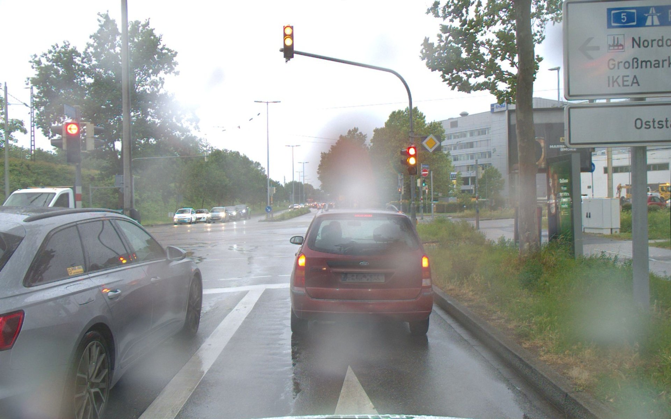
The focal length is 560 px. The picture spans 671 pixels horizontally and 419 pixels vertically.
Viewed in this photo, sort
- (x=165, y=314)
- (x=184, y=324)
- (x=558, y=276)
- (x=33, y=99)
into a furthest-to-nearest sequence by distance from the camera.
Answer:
1. (x=33, y=99)
2. (x=558, y=276)
3. (x=184, y=324)
4. (x=165, y=314)

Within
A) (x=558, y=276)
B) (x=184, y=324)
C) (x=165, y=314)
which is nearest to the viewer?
(x=165, y=314)

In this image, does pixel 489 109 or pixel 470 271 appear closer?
pixel 489 109

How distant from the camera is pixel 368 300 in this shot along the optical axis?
604 centimetres

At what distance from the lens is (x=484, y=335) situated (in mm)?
6830

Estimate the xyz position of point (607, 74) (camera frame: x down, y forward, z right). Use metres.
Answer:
(-1.51, 6.76, 3.20)

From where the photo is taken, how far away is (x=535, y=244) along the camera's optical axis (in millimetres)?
10465

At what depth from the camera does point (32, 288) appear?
314 cm

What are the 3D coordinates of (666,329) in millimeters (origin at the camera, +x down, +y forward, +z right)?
(1270, 6102, 3524)

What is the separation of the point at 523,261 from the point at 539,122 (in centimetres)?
403

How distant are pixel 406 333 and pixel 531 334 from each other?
5.93 ft

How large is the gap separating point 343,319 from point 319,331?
285 millimetres

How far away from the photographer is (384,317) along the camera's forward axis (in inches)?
236

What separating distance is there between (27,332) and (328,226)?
3554mm

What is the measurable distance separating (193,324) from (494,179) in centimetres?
400

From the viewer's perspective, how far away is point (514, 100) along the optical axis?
23.1 ft

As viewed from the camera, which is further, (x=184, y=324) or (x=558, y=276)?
(x=558, y=276)

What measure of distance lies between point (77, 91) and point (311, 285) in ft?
204

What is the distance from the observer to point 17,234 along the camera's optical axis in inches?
129

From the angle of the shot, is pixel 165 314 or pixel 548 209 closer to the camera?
pixel 165 314

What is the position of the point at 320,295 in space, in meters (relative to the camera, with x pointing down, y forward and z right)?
(0.91, 6.04, -0.22)

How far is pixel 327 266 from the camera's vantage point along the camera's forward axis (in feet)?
20.1

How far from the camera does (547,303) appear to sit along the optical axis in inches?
278
